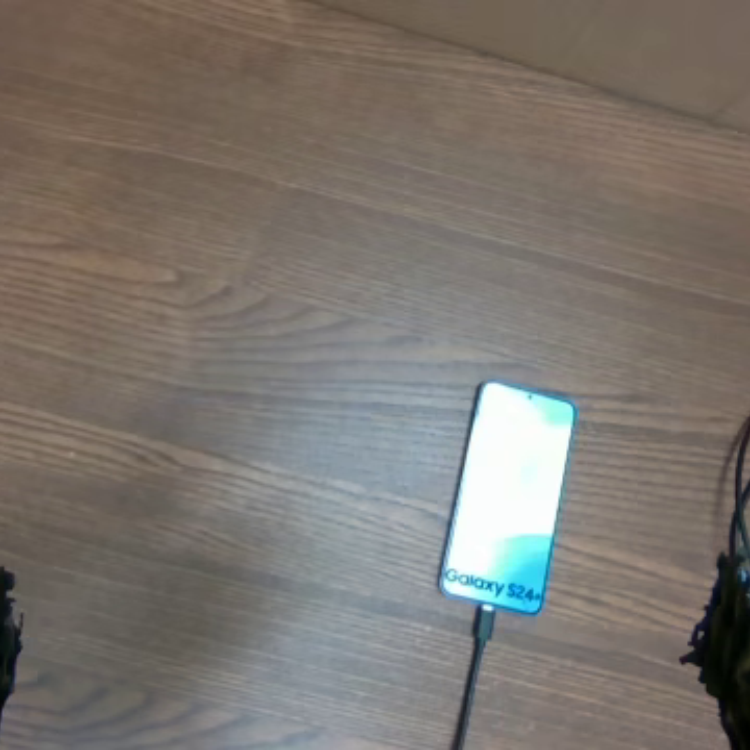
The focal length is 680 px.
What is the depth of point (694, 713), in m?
0.484
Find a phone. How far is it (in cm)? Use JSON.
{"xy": [526, 419], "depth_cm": 50.1}
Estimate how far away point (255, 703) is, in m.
0.448
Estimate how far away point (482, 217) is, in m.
0.538
